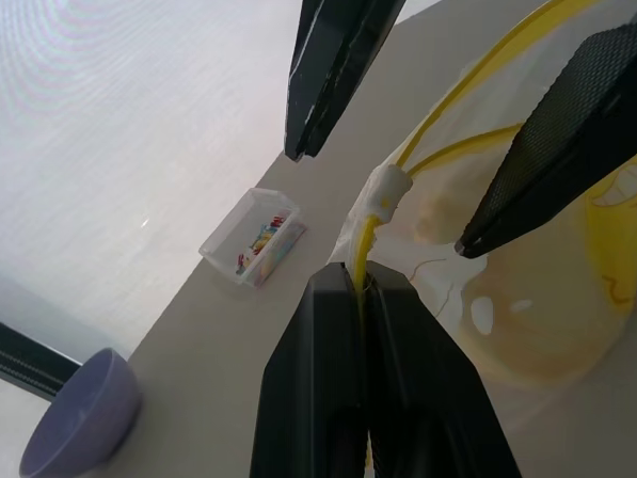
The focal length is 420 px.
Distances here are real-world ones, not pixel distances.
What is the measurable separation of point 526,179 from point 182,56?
82.6 centimetres

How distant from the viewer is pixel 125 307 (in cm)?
84.3

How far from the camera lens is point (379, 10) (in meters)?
0.075

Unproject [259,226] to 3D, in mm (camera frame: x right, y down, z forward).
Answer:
(-76, -16, 548)

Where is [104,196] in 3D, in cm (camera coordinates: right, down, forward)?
(-39.1, -7.7, 76.5)

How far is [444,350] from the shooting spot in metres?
0.067

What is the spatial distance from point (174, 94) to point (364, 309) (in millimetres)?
818

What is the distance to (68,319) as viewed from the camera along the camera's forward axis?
79.0 centimetres

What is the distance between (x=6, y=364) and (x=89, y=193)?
1.057ft

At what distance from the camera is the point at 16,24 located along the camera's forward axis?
0.638 m

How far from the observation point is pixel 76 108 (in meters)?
0.703

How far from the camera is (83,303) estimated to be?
2.616 feet

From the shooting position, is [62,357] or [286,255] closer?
[286,255]

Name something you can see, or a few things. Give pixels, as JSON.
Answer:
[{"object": "rounded yellow-orange snack", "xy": [567, 303]}]

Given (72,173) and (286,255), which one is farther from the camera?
(72,173)

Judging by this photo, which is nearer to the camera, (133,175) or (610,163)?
(610,163)

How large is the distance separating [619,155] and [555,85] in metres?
0.020

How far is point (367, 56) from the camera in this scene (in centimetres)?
8.1
